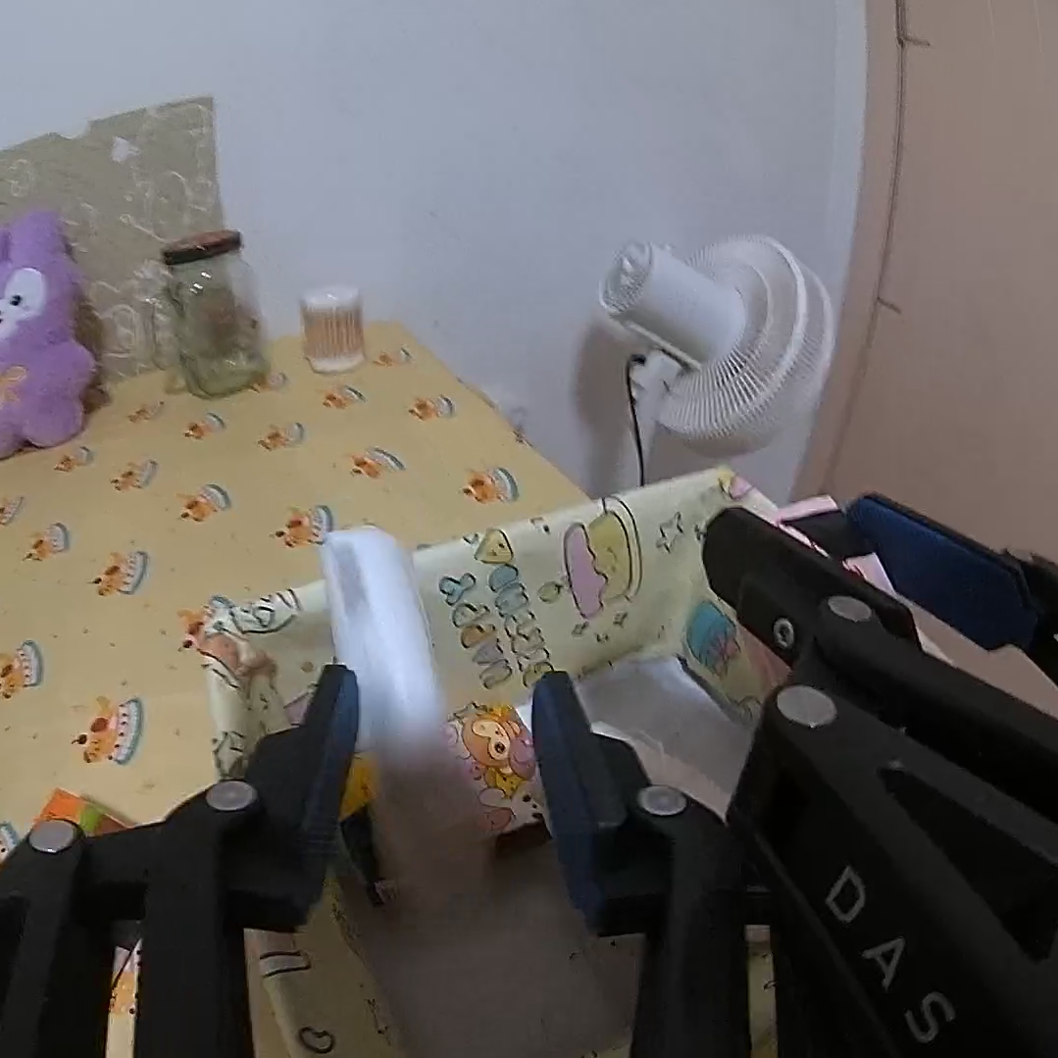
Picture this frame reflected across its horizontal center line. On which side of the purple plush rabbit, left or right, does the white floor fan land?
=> right
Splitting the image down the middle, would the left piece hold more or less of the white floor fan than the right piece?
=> less
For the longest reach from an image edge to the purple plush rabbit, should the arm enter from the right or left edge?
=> right
